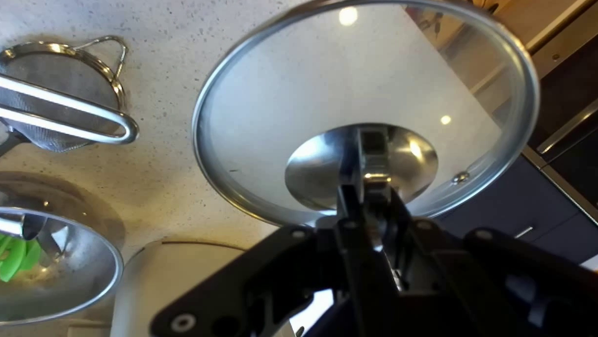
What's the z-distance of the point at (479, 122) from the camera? About 0.173 m from the camera.
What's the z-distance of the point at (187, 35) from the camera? About 0.308 m from the camera.
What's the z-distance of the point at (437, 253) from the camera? About 0.104 m from the camera.
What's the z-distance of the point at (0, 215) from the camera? About 0.321 m from the camera.
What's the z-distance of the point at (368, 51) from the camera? About 0.146 m from the camera.
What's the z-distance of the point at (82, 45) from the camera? About 0.290 m from the camera.
